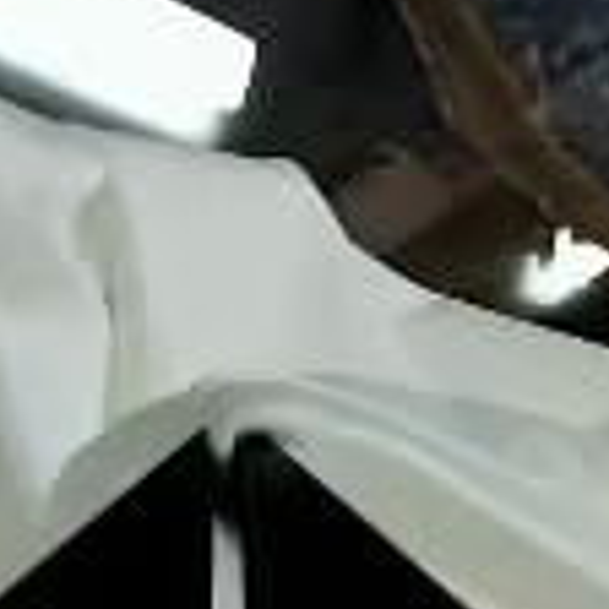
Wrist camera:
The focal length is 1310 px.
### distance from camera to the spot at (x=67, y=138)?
35.7 centimetres

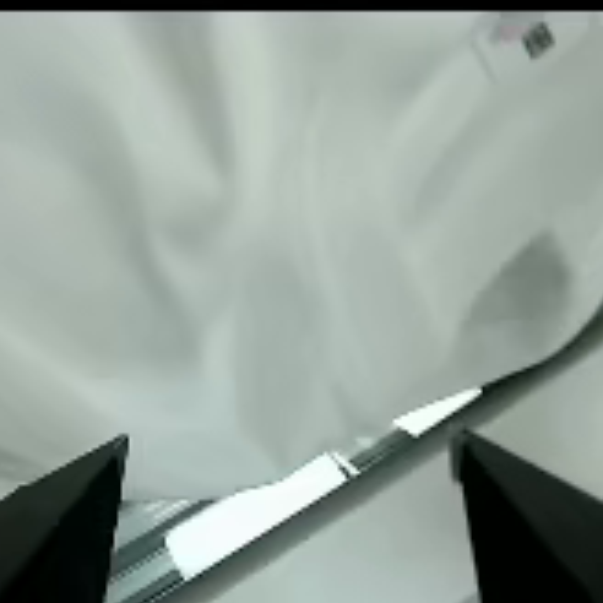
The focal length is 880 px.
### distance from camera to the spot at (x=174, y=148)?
23.1 centimetres

